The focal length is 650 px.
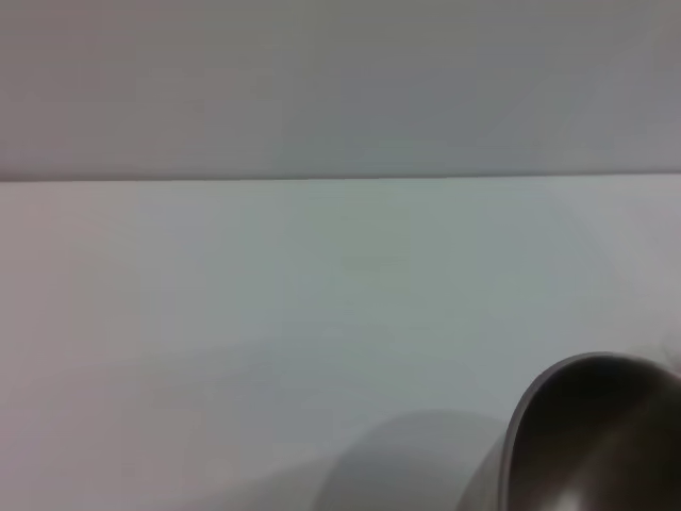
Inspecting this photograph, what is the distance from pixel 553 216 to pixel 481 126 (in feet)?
0.345

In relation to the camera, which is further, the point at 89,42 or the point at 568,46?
the point at 568,46

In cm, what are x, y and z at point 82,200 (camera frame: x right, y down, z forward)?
(-15.4, -3.5, 40.1)

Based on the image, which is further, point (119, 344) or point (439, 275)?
point (439, 275)

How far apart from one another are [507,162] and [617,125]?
0.095 meters

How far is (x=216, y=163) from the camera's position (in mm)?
438

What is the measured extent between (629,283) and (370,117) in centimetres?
23.3

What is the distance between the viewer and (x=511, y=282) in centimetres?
47.0

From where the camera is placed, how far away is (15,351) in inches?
12.52

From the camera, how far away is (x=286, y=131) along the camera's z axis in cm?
43.7

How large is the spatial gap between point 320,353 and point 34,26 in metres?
0.223

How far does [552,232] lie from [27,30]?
0.396m

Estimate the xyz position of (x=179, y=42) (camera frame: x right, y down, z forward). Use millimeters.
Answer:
(-83, -117, 354)

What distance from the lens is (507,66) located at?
456mm

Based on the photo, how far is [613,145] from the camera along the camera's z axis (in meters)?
0.567

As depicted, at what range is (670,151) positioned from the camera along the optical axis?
0.603 meters

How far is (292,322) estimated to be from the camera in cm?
38.3

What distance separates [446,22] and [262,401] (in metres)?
0.257

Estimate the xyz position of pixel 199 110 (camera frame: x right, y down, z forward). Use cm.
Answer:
(-8.1, -9.0, 39.5)

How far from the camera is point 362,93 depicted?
433 millimetres
